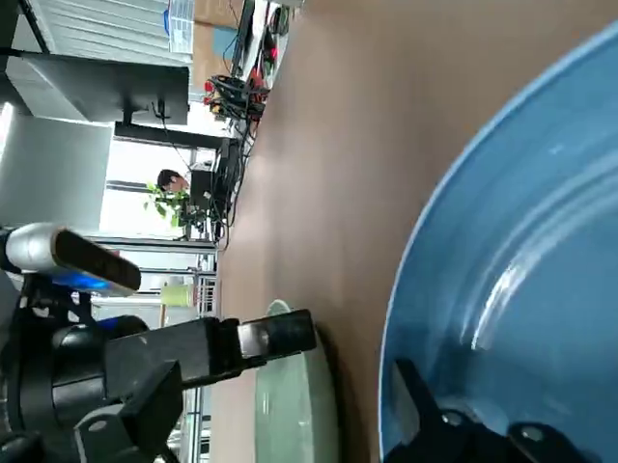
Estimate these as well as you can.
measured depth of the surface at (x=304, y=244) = 14.0 in
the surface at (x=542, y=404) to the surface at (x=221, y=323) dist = 7.0 in
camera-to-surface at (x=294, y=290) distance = 14.7 in
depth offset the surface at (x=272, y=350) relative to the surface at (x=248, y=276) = -17.3 in
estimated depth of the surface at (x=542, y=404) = 4.3 in
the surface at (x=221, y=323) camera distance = 9.3 in
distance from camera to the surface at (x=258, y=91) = 25.4 in
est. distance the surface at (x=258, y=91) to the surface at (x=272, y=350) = 20.6 in
